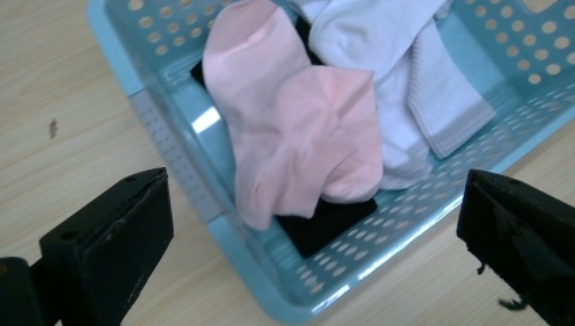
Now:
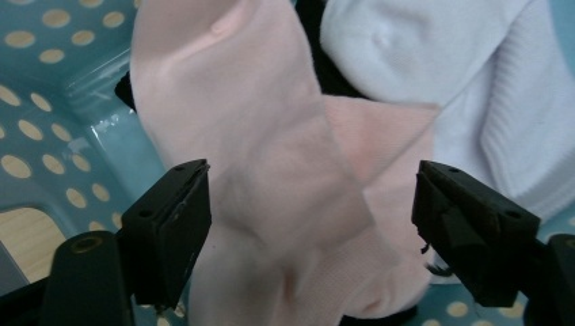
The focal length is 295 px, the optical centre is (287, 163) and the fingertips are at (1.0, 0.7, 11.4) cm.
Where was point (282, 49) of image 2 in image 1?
[288, 47]
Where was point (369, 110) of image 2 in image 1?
[336, 71]
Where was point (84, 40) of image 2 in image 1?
[179, 43]
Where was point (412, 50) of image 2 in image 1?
[359, 47]
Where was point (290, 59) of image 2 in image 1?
[292, 51]
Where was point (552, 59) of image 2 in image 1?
[442, 56]
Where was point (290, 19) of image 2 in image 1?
[291, 32]
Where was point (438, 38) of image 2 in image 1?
[372, 41]
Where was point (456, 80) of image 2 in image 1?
[385, 64]
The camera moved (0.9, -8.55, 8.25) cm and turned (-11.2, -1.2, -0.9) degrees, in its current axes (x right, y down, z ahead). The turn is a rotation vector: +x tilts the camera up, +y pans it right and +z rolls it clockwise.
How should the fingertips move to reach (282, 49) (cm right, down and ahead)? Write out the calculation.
In image 1: (288, 47)
Lens distortion: small
Corrected for the turn = (288, 47) rotated by (11.2, 1.2, 0.9) degrees = (297, -26)
Parallax in y = -26 - 49 = -75 px
Pixels from centre = -26 - 163 = -189 px
Depth = (focal length * move down - pixels from centre * move ahead) / parallax = (295 * (-8.55) - (-189) * 8.25) / (-75) = (-2522.25 - (-1559.25)) / (-75) = -963 / (-75) = 12.8 cm
Right of the camera = (x - centre x) * depth / focal length = (282 - 287) * 12.8 / 295 = -0.2 cm
Down from the camera = (y - centre y) * depth / focal length = (49 - 163) * 12.8 / 295 = -4.9 cm
Offset = (right, down, depth) - fingertips = (-0.2, -4.9, 12.8) - (1.0, 0.7, 11.4) = (-1.2, -5.6, 1.4) cm
Between the fingers? no
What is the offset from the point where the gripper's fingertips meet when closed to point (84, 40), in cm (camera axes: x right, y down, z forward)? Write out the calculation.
In image 1: (179, 43)
Lens distortion: small
Corrected for the turn = (179, 43) rotated by (11.2, 1.2, 0.9) degrees = (177, -32)
Parallax in x = 177 - 84 = 93 px
Pixels from centre = 177 - 287 = -110 px
Depth = (focal length * move right - pixels from centre * move ahead) / parallax = (295 * 0.9 - (-110) * 8.25) / 93 = (265.5 - (-907.5)) / 93 = 1173 / 93 = 12.6 cm
Right of the camera = (x - centre x) * depth / focal length = (84 - 287) * 12.6 / 295 = -8.7 cm
Down from the camera = (y - centre y) * depth / focal length = (40 - 163) * 12.6 / 295 = -5.3 cm
Offset = (right, down, depth) - fingertips = (-8.7, -5.3, 12.6) - (1.0, 0.7, 11.4) = (-9.7, -6.0, 1.2) cm
Between the fingers? no
